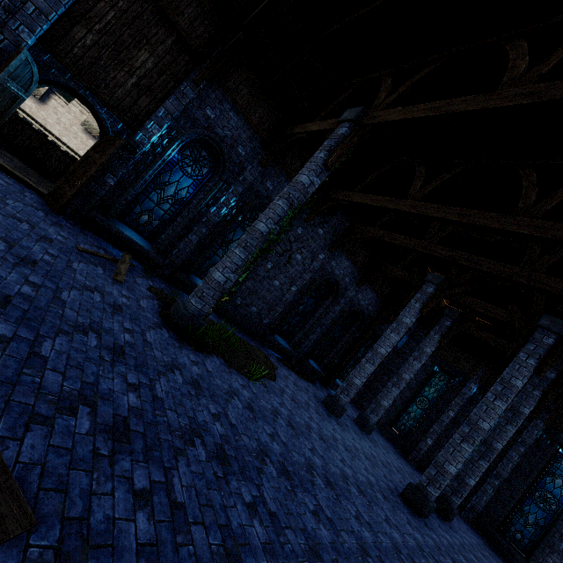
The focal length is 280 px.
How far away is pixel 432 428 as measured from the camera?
51.2ft

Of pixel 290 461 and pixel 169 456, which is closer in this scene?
pixel 169 456

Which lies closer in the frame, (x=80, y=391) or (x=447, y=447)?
(x=80, y=391)

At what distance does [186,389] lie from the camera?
466cm

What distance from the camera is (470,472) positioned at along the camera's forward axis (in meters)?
10.2

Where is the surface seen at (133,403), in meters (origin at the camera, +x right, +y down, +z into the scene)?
(-1.82, 1.50, 3.46)

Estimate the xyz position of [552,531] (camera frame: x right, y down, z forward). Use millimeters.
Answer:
(11011, 10155, 11422)

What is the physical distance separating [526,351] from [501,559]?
9.55m

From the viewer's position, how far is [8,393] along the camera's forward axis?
7.97 feet

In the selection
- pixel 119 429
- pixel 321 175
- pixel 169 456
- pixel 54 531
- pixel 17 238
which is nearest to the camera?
pixel 54 531

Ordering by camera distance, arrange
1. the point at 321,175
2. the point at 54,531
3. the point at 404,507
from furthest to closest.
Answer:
1. the point at 404,507
2. the point at 321,175
3. the point at 54,531

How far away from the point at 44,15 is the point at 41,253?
587 cm

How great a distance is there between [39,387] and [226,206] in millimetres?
8183

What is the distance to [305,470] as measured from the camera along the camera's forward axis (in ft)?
17.5

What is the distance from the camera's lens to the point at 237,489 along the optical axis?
3504 mm

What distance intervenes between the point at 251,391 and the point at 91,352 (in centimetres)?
398

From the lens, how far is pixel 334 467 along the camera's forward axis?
21.6 feet

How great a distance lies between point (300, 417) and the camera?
792cm

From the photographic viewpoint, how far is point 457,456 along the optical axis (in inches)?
329

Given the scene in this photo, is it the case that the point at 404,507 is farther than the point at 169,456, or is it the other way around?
the point at 404,507

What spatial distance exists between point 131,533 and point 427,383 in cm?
1889

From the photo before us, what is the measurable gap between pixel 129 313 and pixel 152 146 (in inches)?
216

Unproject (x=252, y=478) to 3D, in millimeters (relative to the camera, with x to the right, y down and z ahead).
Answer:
(-409, 2740, 3906)
